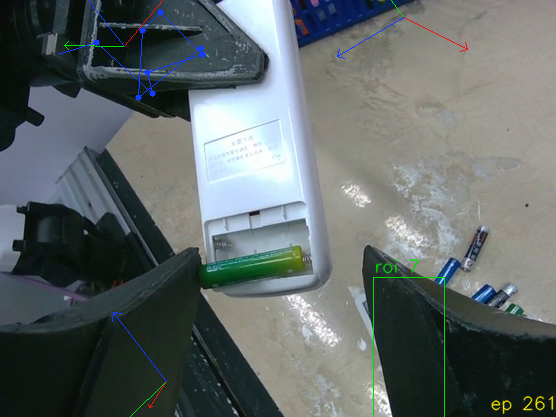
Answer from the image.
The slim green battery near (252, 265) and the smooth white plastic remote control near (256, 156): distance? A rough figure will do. 44 mm
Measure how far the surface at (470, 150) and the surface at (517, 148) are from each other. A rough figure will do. 40 mm
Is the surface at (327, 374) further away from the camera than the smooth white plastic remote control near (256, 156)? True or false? true
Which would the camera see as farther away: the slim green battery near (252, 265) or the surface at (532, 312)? the surface at (532, 312)
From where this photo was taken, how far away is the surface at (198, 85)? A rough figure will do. 146 mm
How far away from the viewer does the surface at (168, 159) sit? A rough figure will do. 548 mm
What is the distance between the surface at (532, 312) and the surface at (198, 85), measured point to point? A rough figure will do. 303 mm
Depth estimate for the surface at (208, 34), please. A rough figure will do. 143 mm
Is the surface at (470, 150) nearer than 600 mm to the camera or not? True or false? true
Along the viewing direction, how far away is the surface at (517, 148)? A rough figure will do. 321 mm
